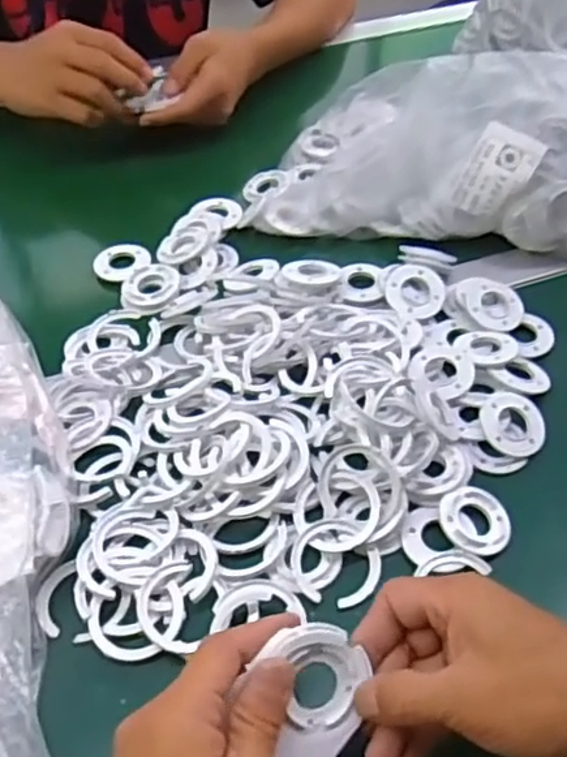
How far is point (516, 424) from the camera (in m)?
0.49
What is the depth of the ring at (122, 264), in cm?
60.9
